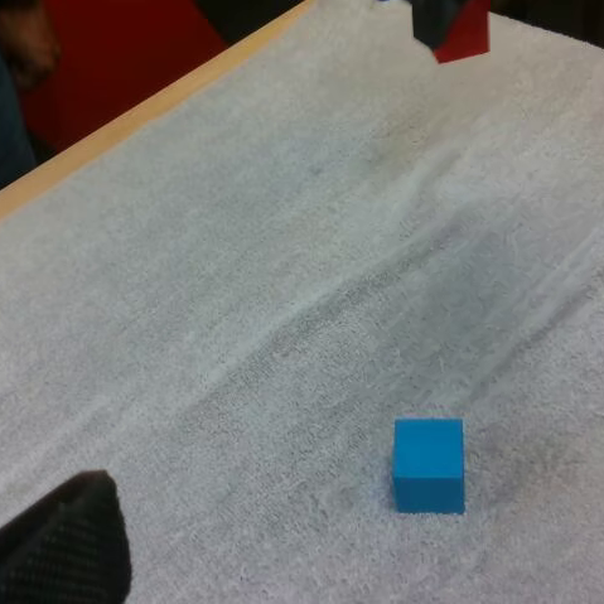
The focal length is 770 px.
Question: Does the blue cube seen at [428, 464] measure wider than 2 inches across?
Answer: no

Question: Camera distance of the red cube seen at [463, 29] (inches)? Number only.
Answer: 20.5

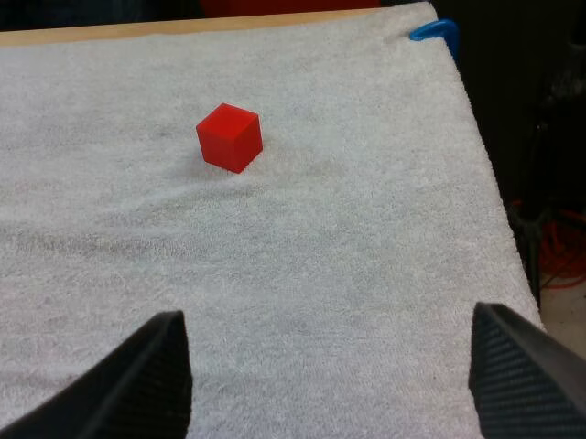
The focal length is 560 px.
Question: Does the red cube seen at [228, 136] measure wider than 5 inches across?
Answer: no

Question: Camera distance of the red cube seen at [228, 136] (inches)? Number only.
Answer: 18.3

